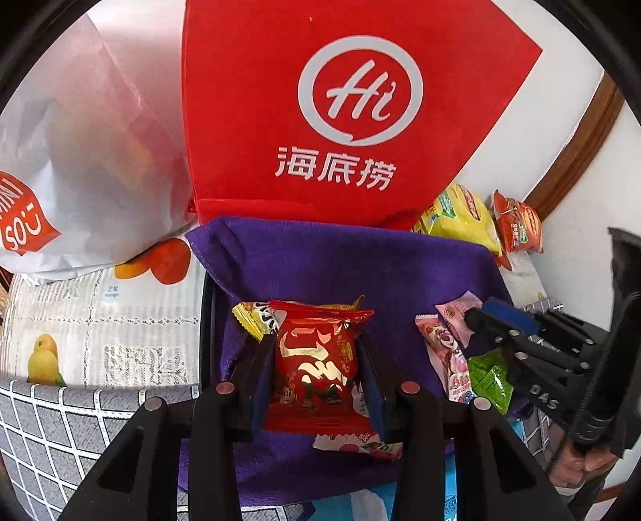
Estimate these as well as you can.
Camera distance of pixel 366,160? Roughly is fine.

17 cm

In this picture, how far from the camera is the table at 120,317? Roughly is fine.

16 cm

depth of the red packet at 317,361
Roughly is fine.

10 cm

What's the depth of pixel 233,196 in this frame? Roughly is fine.

19 cm

Give me the depth of pixel 143,139. Roughly is fine.

13 cm

